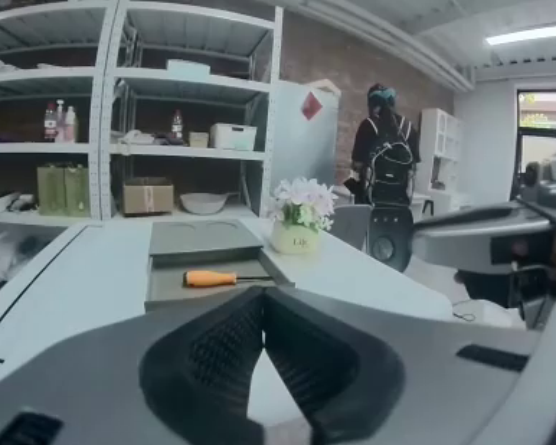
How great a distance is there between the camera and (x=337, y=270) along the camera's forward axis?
19.96 inches

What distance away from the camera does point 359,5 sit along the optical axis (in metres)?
1.705

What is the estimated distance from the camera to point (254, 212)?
1529mm

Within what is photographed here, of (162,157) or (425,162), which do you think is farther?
(425,162)

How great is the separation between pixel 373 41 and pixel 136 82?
253.9 cm

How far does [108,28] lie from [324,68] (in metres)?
1.987

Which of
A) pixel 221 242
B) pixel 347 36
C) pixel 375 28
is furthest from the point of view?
pixel 347 36

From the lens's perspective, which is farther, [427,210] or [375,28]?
[427,210]

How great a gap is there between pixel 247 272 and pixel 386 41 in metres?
2.937

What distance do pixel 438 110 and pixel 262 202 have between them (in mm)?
2976

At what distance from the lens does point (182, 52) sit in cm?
131.5

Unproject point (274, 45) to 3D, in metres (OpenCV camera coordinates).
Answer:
(0.001, -1.071, 1.056)

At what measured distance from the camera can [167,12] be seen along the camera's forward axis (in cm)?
77.8

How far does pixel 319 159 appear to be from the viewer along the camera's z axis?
59.33 inches

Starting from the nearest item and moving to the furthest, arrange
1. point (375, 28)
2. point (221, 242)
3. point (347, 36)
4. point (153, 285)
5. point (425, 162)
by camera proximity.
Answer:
point (153, 285) → point (221, 242) → point (375, 28) → point (347, 36) → point (425, 162)

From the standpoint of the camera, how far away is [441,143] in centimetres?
267.8

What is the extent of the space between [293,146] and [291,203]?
3.299 feet

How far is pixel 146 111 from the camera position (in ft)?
4.484

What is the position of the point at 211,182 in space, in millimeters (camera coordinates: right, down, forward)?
(-575, -340, 1785)

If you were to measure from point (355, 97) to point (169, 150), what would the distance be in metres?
2.138

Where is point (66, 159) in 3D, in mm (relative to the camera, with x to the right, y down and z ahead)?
(-1592, -418, 1158)

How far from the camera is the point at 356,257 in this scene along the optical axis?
0.582 meters

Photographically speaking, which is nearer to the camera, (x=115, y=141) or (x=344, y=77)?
(x=115, y=141)
